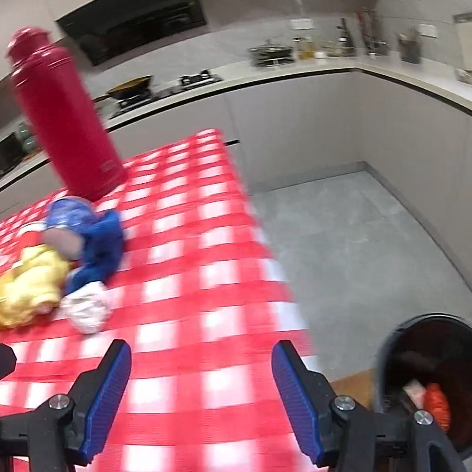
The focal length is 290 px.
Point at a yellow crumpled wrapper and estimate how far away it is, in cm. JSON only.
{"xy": [25, 290], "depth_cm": 29.4}
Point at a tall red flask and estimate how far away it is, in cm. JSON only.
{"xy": [67, 118], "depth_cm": 39.9}
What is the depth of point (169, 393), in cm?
20.3
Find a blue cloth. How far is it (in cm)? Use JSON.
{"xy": [99, 248], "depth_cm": 30.3}
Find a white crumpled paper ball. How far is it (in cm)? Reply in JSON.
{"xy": [86, 308], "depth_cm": 26.4}
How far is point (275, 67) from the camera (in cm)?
145.1
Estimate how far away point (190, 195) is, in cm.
40.0
